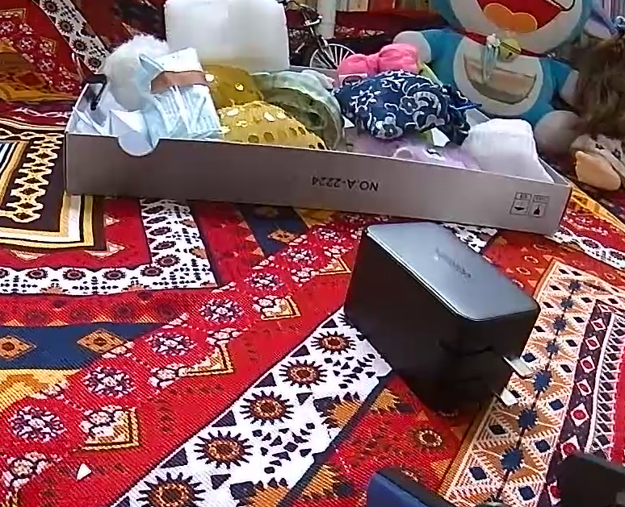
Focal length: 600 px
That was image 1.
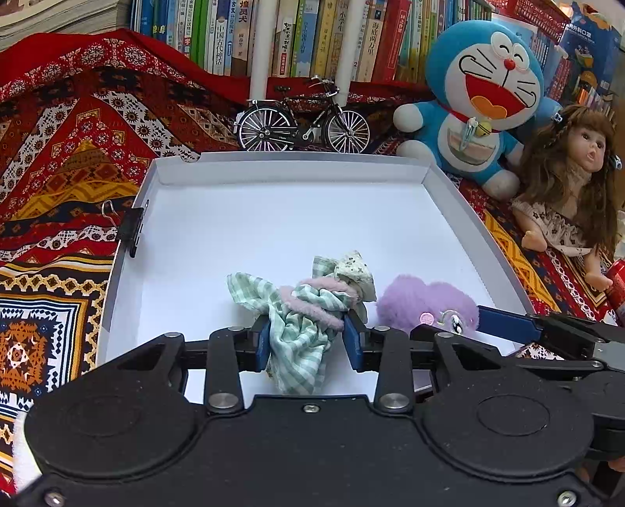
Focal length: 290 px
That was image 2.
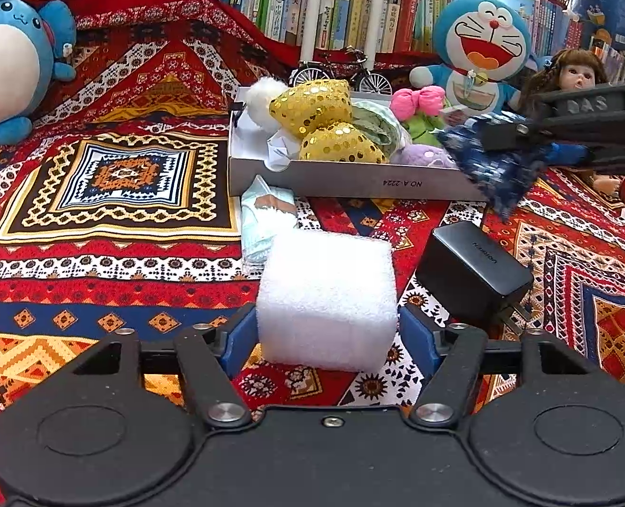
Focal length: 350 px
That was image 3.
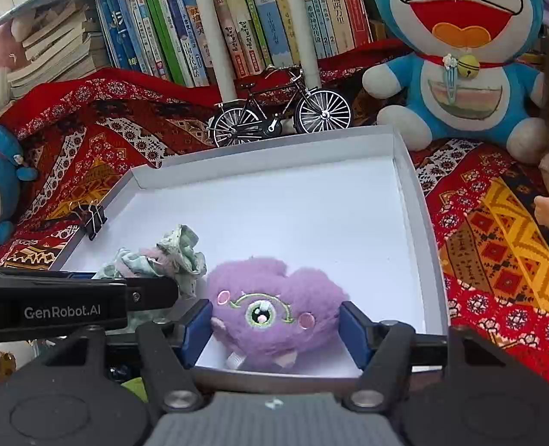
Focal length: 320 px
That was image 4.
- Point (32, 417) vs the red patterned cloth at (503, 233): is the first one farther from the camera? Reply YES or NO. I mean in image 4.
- NO
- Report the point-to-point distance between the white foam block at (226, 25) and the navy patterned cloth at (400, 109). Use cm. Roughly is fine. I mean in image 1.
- roughly 12 centimeters
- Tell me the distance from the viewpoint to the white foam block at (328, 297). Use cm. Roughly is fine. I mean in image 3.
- 13 centimeters.
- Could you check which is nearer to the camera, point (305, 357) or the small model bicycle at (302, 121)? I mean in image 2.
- Point (305, 357) is nearer.
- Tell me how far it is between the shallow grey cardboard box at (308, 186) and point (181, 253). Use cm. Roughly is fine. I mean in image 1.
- Around 9 centimeters.
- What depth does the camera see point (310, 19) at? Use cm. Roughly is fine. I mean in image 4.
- About 35 centimeters from the camera.
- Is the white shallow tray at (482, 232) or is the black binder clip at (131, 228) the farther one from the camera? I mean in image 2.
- That's the white shallow tray.
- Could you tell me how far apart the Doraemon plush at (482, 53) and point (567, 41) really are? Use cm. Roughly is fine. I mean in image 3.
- About 44 centimeters, straight-line.
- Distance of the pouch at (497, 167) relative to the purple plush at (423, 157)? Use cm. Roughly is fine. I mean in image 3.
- That's roughly 13 centimeters.
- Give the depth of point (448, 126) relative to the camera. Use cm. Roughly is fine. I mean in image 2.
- Maybe 33 centimeters.
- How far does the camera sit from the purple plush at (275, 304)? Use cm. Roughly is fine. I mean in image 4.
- Close to 14 centimeters.
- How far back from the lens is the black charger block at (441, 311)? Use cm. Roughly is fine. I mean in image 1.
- That's 20 centimeters.
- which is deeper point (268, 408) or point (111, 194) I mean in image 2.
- That's point (111, 194).
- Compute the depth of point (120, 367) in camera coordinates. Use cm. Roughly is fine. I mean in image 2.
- 7 centimeters from the camera.
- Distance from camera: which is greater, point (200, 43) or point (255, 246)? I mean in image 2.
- Point (200, 43) is more distant.
